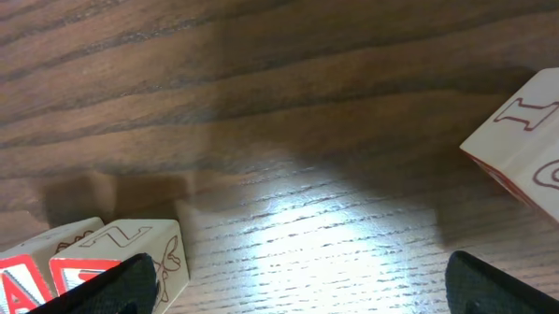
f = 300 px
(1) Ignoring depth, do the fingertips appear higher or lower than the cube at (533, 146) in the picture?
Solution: lower
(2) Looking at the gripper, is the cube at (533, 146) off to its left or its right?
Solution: right
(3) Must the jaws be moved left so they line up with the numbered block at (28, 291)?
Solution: yes
